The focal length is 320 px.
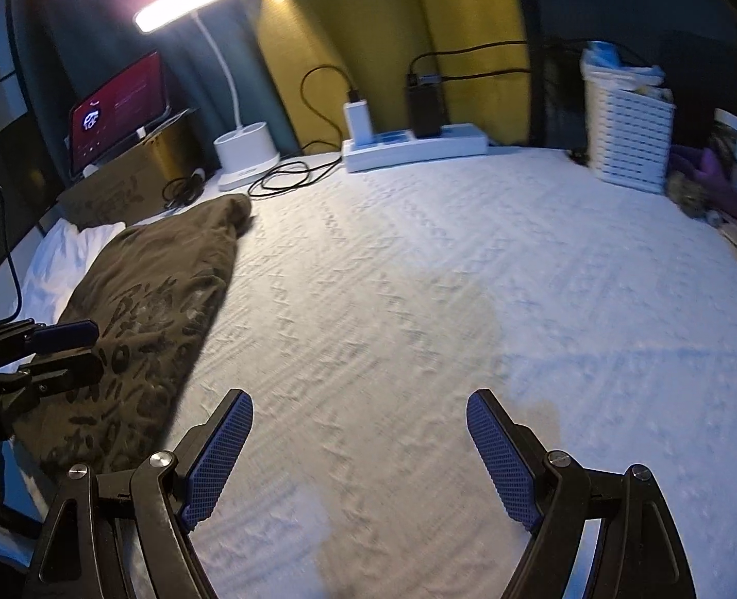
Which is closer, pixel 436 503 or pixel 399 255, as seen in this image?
pixel 436 503

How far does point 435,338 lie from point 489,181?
0.707 ft

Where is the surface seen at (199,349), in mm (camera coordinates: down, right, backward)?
(37, -127, -213)

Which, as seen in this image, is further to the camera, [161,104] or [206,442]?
[161,104]

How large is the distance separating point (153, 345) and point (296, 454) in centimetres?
14.0

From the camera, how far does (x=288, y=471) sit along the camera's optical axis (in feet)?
0.463

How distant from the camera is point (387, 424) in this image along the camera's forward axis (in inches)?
5.97

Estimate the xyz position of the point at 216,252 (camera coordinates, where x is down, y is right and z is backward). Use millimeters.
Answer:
(-43, -136, -260)

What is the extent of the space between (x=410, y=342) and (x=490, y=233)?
0.123m

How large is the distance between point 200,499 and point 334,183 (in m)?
0.363

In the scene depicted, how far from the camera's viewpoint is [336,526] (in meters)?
0.118

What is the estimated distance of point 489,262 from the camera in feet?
0.720

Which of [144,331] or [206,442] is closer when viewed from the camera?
[206,442]

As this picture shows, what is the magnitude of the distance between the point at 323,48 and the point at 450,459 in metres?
0.444

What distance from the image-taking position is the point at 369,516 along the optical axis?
12.0 cm

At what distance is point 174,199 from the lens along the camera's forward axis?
16.60 inches

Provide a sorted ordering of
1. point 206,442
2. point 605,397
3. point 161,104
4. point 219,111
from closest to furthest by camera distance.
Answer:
point 206,442, point 605,397, point 161,104, point 219,111

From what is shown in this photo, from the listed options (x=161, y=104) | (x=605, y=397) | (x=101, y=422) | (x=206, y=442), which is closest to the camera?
(x=206, y=442)

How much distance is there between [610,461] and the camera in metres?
0.106

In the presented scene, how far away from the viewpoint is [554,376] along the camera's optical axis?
14.8 centimetres

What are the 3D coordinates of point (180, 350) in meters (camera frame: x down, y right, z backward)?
(0.035, -0.134, -0.197)

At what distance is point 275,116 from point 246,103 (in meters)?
0.055

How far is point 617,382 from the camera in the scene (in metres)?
0.132
